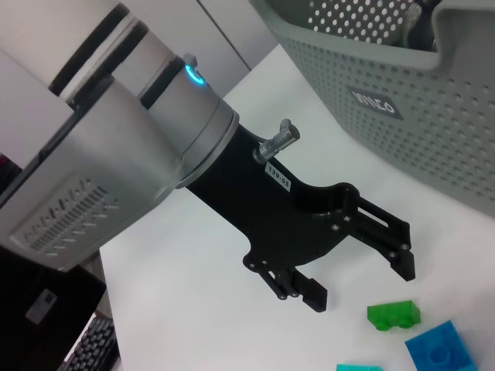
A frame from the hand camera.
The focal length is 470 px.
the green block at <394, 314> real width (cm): 1.6
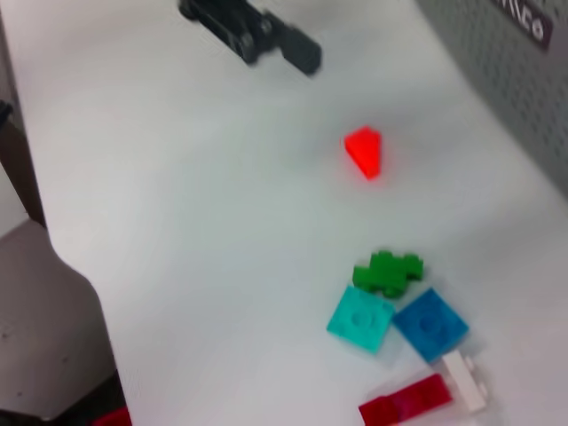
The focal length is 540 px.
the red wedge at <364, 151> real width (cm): 2.4
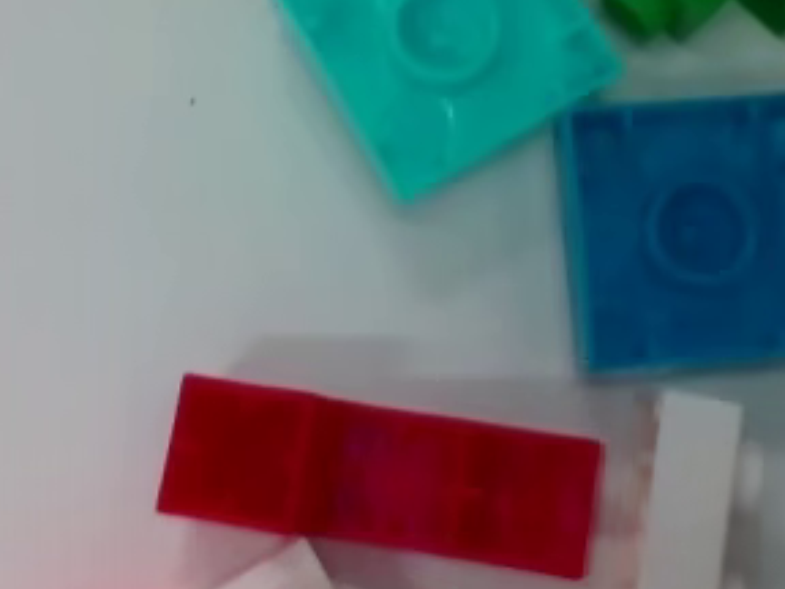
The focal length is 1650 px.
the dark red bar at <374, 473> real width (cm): 1.5
